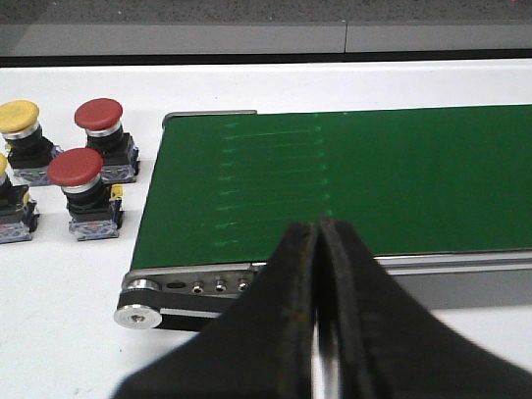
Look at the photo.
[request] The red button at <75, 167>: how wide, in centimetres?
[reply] Best guess: 3.6 centimetres.
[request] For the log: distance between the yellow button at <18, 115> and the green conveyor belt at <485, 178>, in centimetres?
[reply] Approximately 37.5 centimetres.
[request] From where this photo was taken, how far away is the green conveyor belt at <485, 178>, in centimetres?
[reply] It's roughly 36.3 centimetres from the lens.
